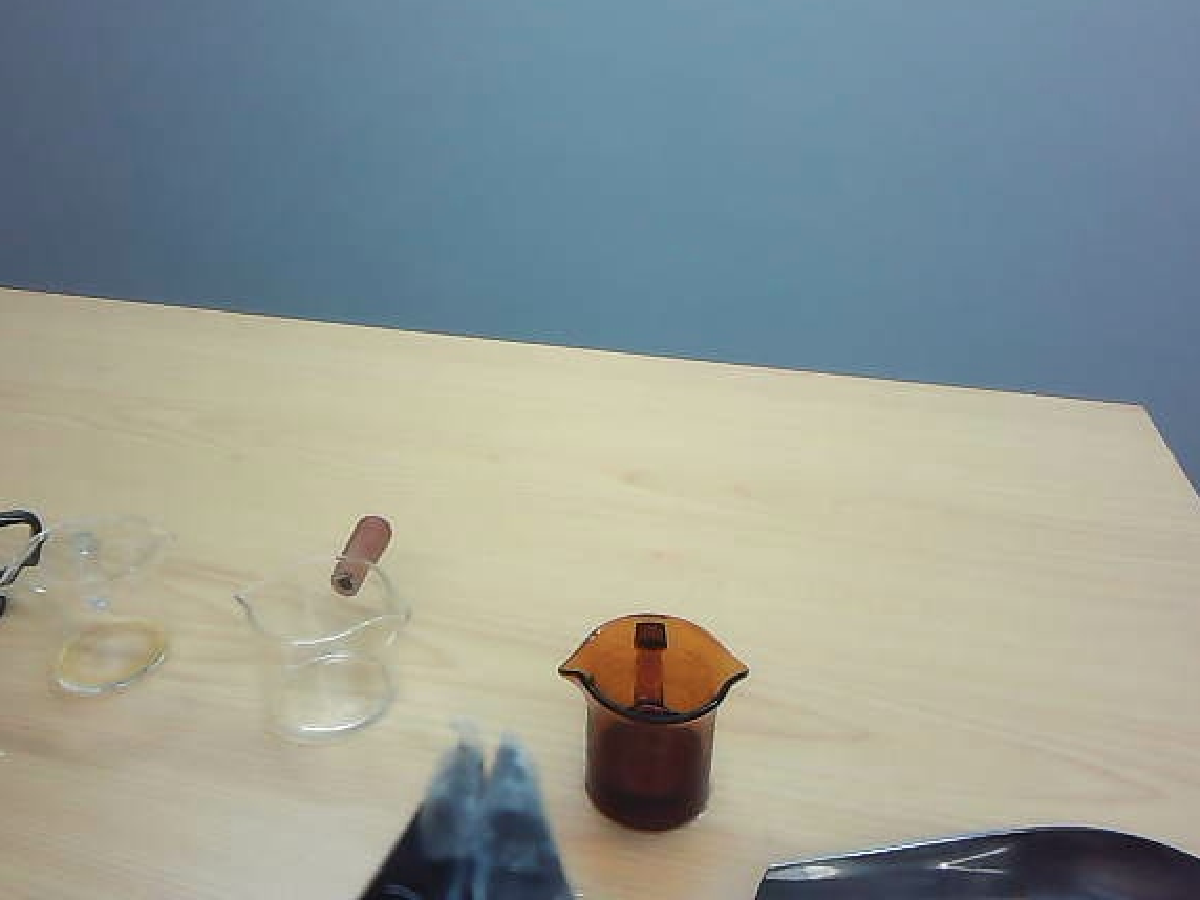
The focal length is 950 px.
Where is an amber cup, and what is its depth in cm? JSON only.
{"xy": [651, 722], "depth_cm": 34.4}
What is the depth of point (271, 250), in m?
0.95
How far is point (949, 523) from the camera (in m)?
0.57
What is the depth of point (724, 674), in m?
0.36
